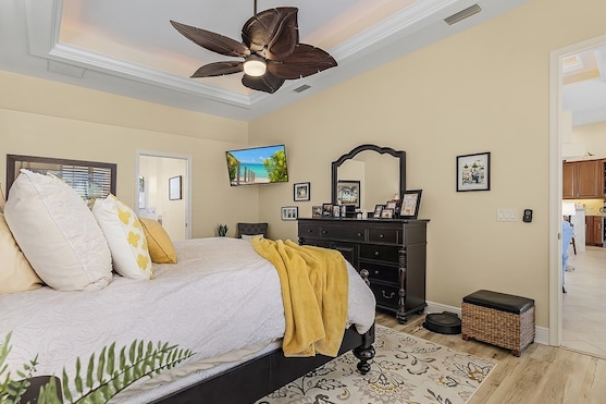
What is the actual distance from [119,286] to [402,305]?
9.11 feet

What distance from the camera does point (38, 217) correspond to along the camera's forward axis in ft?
4.00

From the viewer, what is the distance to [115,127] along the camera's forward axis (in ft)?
15.4

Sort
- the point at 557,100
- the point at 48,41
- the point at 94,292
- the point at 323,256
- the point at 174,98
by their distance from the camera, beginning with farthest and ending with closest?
1. the point at 174,98
2. the point at 48,41
3. the point at 557,100
4. the point at 323,256
5. the point at 94,292

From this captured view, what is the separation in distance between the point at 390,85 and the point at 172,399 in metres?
3.92

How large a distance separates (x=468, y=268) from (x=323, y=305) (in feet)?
7.10

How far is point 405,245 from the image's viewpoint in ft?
11.0

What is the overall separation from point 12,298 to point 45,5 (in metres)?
2.95

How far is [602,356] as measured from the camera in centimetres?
254

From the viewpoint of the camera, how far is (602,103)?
691 centimetres

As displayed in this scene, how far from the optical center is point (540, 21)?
9.87 feet

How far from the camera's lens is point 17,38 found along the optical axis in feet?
10.8

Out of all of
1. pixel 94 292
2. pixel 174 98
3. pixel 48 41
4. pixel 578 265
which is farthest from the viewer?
pixel 578 265

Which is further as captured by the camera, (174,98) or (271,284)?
(174,98)

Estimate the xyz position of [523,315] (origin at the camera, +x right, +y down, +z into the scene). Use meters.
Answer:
(1.76, 0.91, 2.62)

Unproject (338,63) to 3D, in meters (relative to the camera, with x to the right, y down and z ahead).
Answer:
(0.43, -1.70, 4.05)

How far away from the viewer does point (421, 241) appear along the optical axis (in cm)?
361

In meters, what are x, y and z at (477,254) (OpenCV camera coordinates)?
(1.75, 0.53, 3.31)

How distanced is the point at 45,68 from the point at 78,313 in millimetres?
4247

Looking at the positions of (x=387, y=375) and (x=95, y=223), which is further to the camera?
(x=387, y=375)

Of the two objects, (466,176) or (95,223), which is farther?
(466,176)

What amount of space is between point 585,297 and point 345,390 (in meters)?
3.81

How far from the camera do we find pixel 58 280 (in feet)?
4.12
